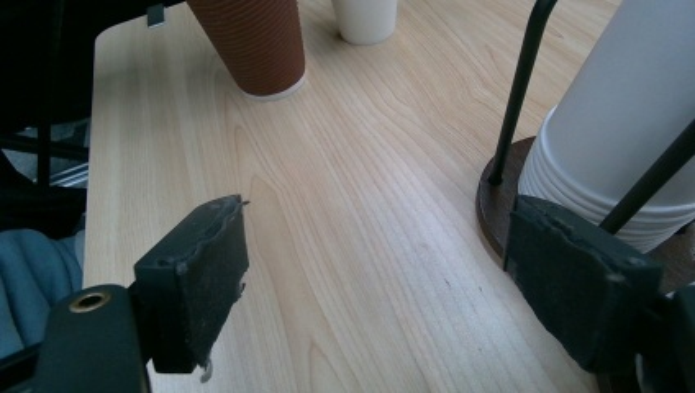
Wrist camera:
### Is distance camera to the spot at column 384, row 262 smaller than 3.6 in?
no

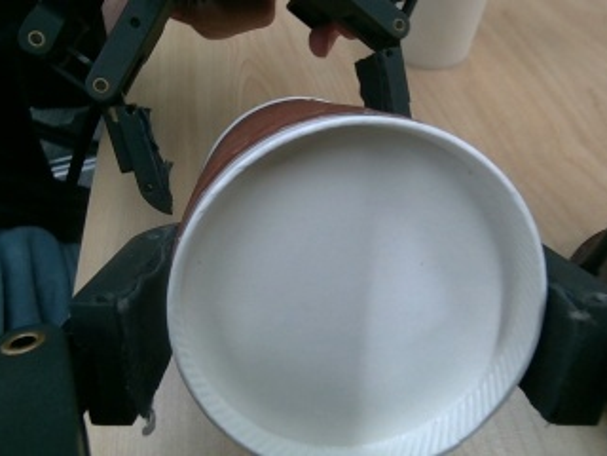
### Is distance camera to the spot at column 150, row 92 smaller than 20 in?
yes

